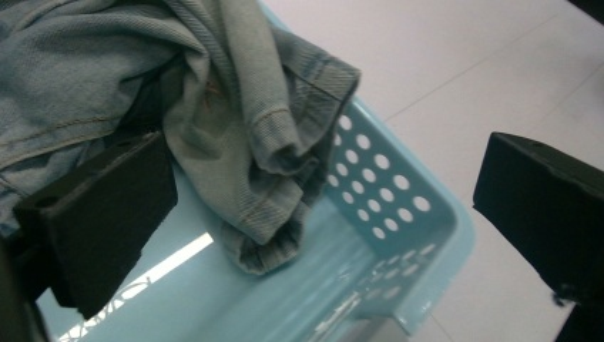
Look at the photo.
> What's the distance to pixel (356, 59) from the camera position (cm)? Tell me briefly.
Estimated at 30.4 cm.
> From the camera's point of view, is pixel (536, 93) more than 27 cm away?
Yes.
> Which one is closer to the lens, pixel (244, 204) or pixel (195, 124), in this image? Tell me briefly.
Pixel (244, 204) is closer.
